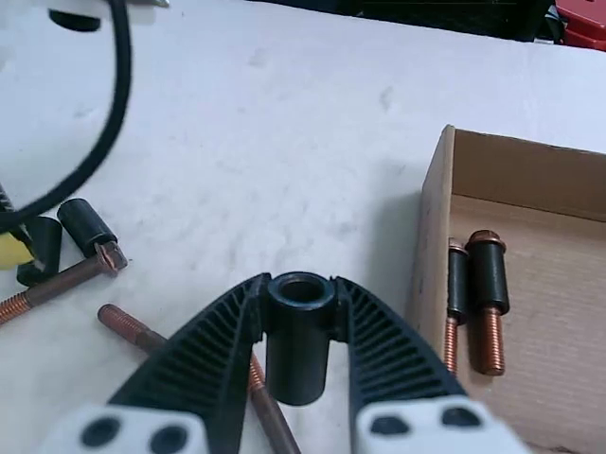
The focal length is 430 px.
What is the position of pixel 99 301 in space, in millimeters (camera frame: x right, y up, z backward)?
(-107, -37, -216)

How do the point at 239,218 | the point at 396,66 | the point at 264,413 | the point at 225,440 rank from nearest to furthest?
1. the point at 225,440
2. the point at 264,413
3. the point at 239,218
4. the point at 396,66

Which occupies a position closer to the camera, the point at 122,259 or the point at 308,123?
the point at 122,259

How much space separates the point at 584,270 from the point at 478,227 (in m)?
0.062

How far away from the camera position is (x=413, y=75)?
36.2cm

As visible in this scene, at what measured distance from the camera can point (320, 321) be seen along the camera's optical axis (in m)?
0.119

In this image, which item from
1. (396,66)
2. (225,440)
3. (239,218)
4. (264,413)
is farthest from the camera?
(396,66)

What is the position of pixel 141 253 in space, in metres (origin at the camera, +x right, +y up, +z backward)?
(-0.094, -0.014, -0.236)

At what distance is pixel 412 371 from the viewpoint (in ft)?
0.296

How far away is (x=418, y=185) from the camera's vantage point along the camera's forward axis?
281 millimetres

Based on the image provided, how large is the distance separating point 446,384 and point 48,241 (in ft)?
0.702

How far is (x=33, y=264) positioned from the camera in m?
0.211

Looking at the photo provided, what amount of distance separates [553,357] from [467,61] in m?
0.276

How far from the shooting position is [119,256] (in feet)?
0.724

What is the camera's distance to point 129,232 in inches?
9.59

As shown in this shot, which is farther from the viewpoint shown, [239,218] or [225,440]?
[239,218]

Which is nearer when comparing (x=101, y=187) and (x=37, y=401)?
(x=37, y=401)

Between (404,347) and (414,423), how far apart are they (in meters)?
0.025

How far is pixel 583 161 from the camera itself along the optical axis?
0.231 metres

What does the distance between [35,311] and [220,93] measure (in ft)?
0.645

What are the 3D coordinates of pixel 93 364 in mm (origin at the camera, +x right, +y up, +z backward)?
(-100, -63, -197)

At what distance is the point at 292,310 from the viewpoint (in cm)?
11.6

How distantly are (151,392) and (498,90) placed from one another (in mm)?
363
